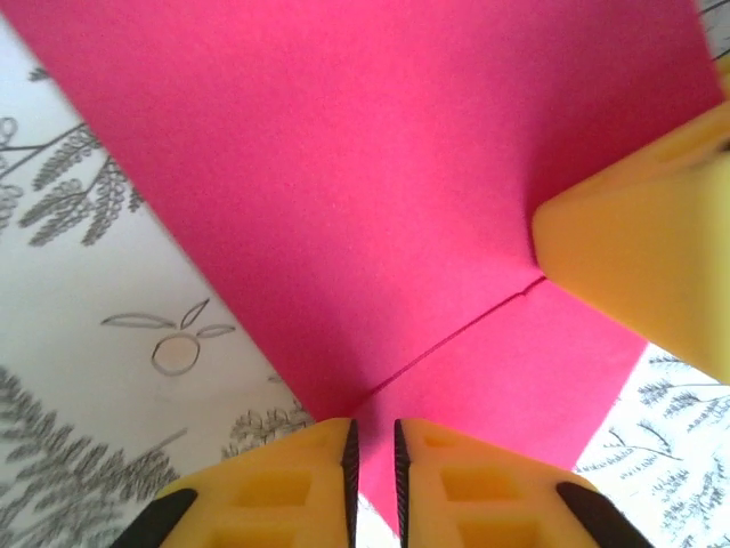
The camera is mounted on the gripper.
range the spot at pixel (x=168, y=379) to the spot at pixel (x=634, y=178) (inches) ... 3.5
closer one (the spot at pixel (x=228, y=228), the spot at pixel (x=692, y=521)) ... spot at pixel (x=228, y=228)
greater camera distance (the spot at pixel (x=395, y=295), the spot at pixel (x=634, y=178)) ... spot at pixel (x=395, y=295)
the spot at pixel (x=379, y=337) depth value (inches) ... 3.8
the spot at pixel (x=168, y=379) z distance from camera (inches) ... 3.3
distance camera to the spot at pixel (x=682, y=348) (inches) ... 2.7
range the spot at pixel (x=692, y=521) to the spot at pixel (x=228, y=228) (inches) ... 7.8
